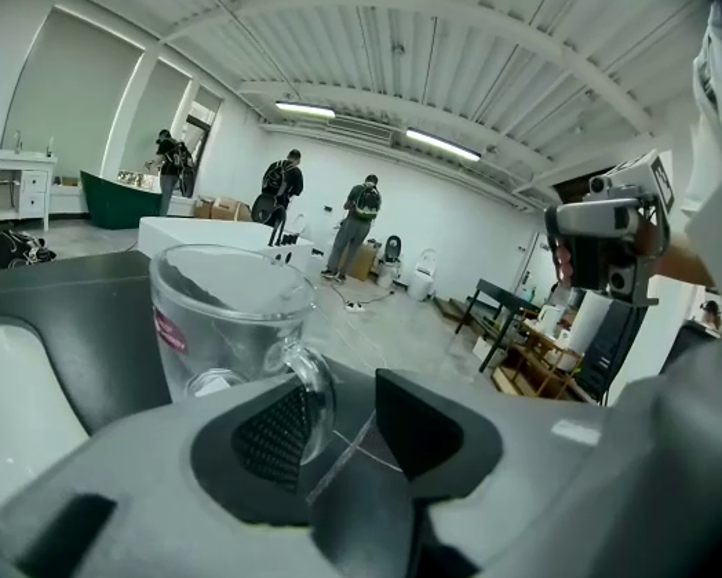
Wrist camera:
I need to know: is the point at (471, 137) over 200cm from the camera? Yes
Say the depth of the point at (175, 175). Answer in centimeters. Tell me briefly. Relative to the camera, the point at (175, 175) sits at a depth of 213.7cm.
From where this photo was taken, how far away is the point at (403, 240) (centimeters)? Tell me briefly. From where the picture was taken, the point at (403, 240) is about 437.4cm away.
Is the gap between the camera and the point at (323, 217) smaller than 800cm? Yes
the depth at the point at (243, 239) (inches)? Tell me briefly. The camera is separated from the point at (243, 239) by 51.9in.
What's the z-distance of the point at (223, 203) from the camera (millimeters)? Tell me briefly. From where the picture was taken, the point at (223, 203) is about 3227mm away.
